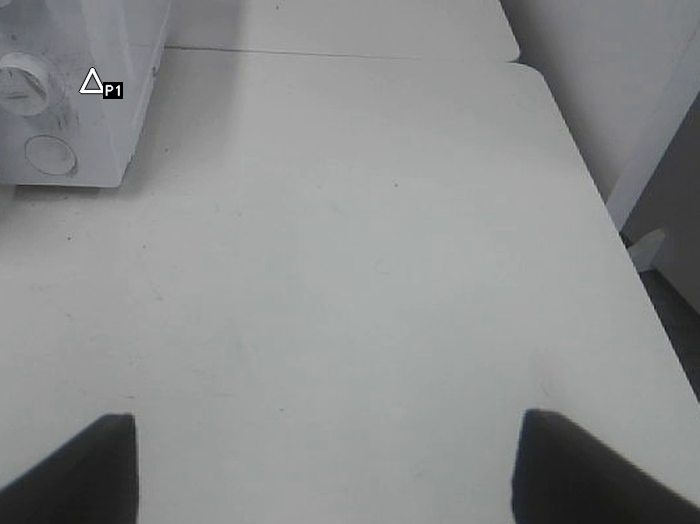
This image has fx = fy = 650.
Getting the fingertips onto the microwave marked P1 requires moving 15.1 cm to the left, 4.4 cm up and 36.9 cm forward.
